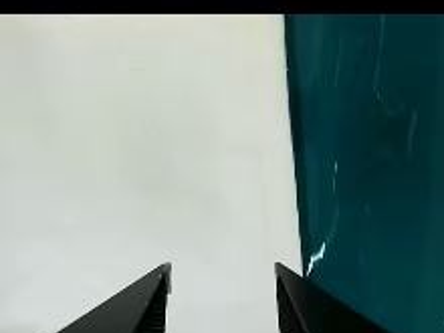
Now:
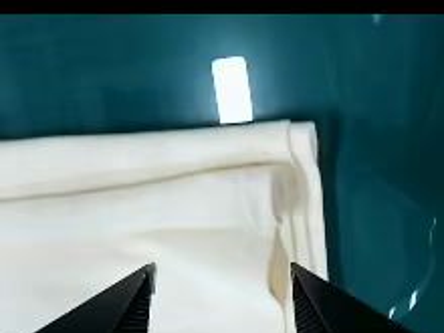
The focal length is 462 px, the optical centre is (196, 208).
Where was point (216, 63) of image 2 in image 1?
out of view
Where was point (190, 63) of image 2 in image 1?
out of view
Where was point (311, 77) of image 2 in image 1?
out of view
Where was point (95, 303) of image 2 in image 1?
on the gripper
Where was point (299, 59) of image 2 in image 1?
out of view
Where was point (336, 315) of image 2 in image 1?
on the gripper
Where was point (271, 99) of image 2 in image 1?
out of view
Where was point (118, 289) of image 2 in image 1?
on the gripper
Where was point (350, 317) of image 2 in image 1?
on the gripper
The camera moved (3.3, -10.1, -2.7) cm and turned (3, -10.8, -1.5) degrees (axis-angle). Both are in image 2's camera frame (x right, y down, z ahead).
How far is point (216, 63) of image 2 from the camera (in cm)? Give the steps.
Match in image 1: out of view, so can't triangulate
Depth by eye: about 24.3 cm
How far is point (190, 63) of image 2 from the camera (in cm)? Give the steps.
Match in image 1: out of view, so can't triangulate
Depth by eye: about 24.8 cm
